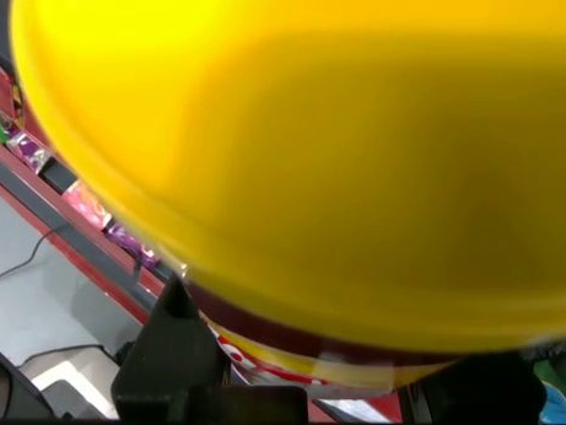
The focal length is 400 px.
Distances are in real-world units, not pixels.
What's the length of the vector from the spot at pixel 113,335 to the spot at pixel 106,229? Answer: 0.455m
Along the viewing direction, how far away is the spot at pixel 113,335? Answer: 1.039m
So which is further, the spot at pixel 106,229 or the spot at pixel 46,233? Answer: the spot at pixel 46,233
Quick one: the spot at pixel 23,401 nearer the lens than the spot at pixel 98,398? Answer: yep
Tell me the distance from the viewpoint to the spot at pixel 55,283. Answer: 1.087m
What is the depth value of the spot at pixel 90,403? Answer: 0.952m
